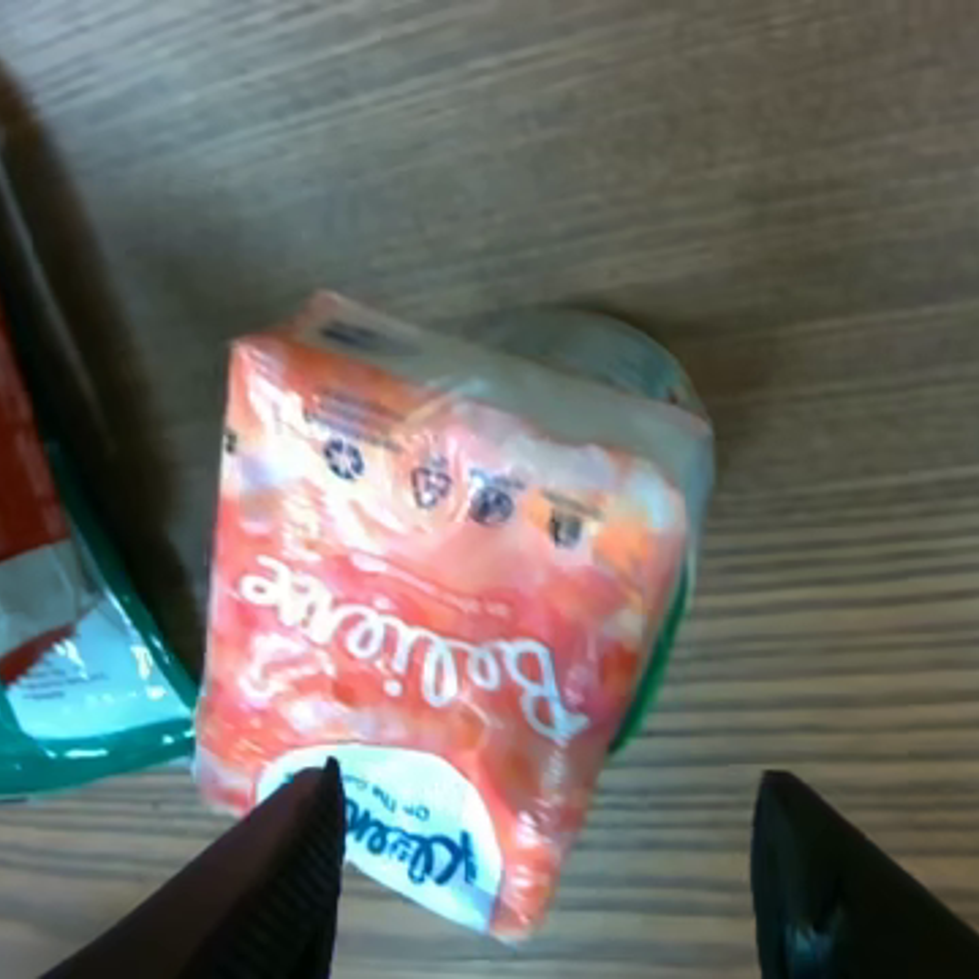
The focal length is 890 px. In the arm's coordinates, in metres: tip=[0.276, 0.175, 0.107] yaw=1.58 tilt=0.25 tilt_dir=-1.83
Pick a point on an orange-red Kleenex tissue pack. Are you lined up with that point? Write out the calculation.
Orange-red Kleenex tissue pack: pixel (433, 599)
Spot straight below the gripper: (565, 754)
Offset right in the picture ≈ -0.016 m
Offset up in the picture ≈ 0.019 m
Picture right, in the arm's axes = (cos(yaw), sin(yaw)) = (cos(1.58), sin(1.58)) = (-0.009, 1.000)
Picture up, in the arm's axes = (-sin(yaw), cos(yaw)) = (-1.000, -0.009)
Move = offset right * picture right + offset up * picture up = -0.016 * (-0.009, 1.000) + 0.019 * (-1.000, -0.009) = (-0.019, -0.016) m
Target = tip + move = (0.276, 0.175) + (-0.019, -0.016) = (0.257, 0.159) m
Length of the move = sqrt((-0.019)^2 + (-0.016)^2) = 0.025 m
Lined up (within 0.02 m)? 0.025 >= 0.02, so no
